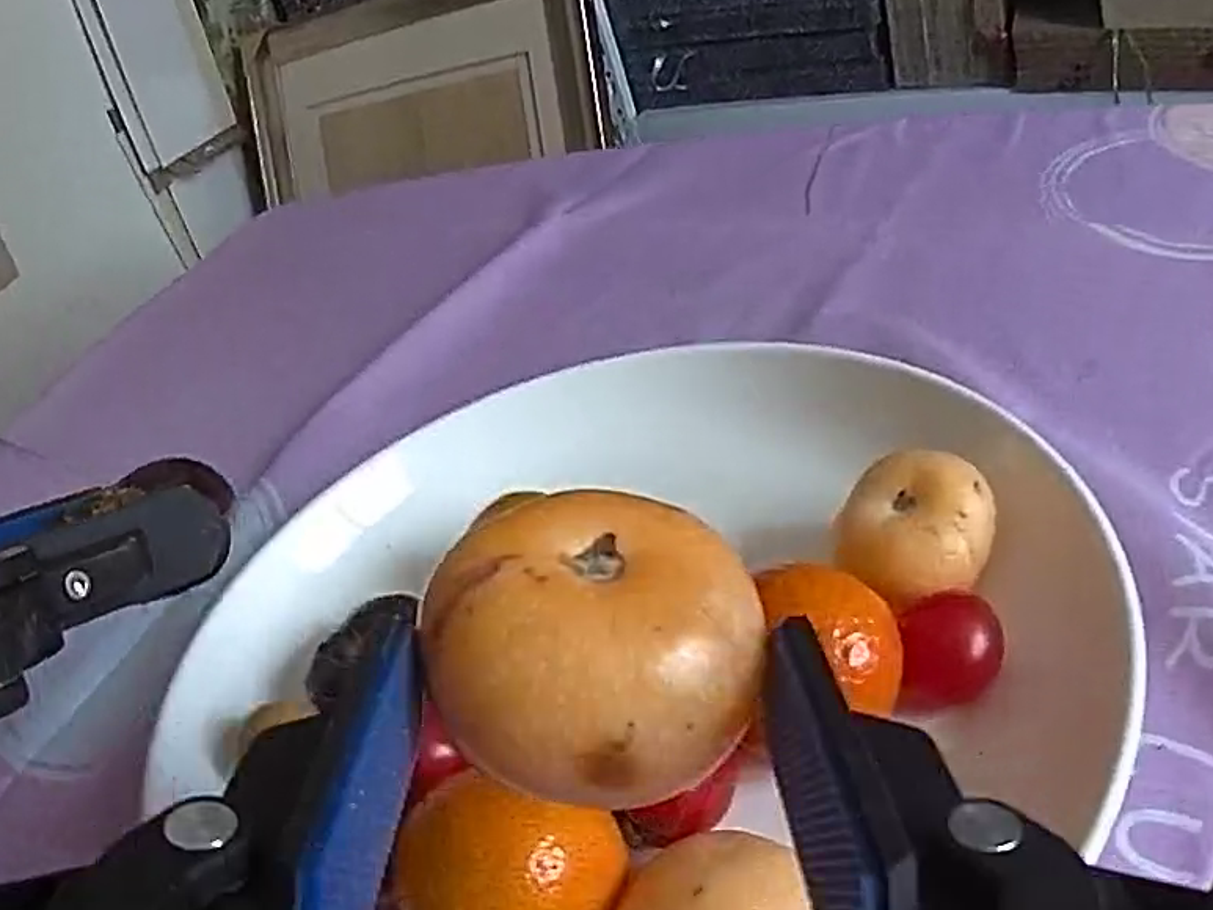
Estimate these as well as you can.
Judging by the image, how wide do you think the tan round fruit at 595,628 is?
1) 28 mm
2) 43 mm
2
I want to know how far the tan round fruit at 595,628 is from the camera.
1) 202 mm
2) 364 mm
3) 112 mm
3
